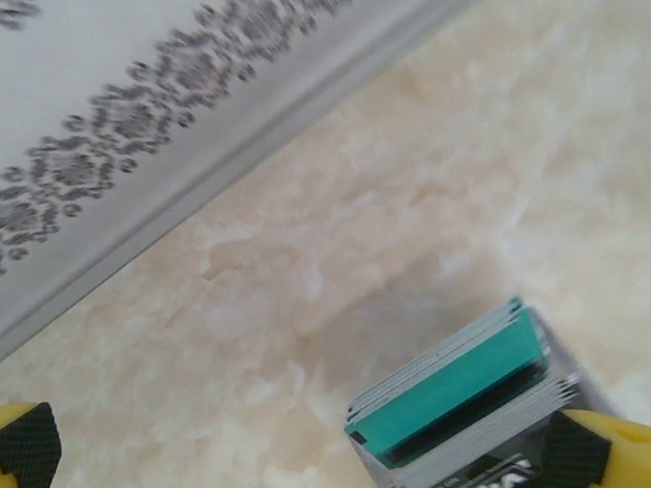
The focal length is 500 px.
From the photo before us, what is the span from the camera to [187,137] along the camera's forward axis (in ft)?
1.317

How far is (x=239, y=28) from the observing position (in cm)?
35.7

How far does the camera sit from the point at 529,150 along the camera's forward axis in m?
0.329

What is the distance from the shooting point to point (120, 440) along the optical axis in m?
0.344

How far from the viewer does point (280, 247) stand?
1.195 feet

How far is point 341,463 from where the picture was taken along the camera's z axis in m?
0.290

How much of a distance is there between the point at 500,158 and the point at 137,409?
0.999 ft

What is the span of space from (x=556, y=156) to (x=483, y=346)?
163 mm

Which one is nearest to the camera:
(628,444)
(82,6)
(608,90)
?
(628,444)

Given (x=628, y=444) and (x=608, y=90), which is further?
(x=608, y=90)

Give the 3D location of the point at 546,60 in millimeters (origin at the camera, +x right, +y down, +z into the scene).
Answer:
(151, -126, 352)

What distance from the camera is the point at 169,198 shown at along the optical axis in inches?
16.63

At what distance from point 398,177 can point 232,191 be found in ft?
0.441

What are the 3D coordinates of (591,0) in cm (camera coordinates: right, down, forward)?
(18.5, -17.0, 35.8)

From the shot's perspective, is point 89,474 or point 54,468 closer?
point 54,468

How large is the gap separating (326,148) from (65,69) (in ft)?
0.616

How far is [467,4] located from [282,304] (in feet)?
0.894

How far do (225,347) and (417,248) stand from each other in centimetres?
14.8

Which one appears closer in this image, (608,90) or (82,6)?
(82,6)

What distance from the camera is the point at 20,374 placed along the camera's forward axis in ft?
1.316

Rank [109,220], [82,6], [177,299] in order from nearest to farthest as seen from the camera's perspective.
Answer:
[82,6] → [177,299] → [109,220]

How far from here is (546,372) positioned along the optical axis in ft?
0.747

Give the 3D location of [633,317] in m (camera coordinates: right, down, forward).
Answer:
(0.162, 0.039, 0.271)
